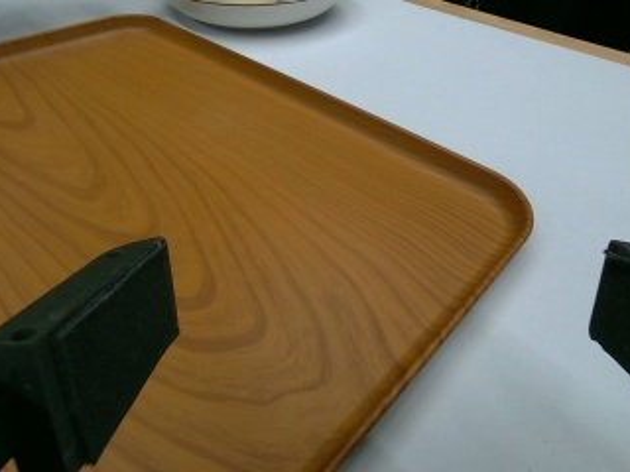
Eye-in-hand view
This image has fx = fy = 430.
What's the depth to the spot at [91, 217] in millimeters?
225 millimetres
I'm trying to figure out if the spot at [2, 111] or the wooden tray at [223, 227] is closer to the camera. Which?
The wooden tray at [223, 227]
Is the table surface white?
Yes, the table surface is white.
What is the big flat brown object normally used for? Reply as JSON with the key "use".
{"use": "carrying and serving food or drinks"}
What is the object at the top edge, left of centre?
It is a white dish, only partly in view.
